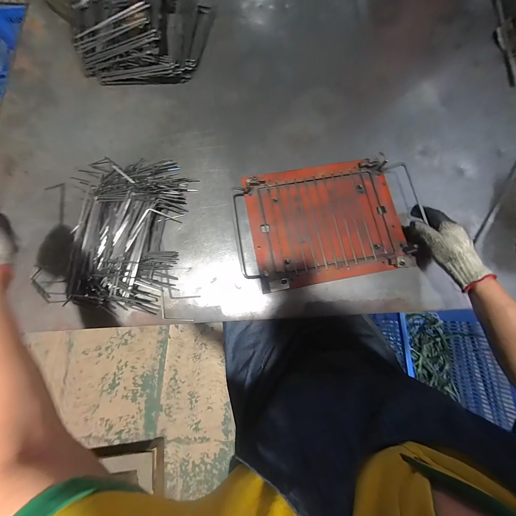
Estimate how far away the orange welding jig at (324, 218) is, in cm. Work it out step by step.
Edge pixels: (235, 227), (417, 199)
Actual span ≈ 37.5 cm
Span in pixels = √((417 − 235)² + (227 − 199)²) = 184 px
Focal length ≈ 230 px
Depth = focal length × actual span ÷ span in pixels = 230 × 37.5 ÷ 184 = 46.9 cm
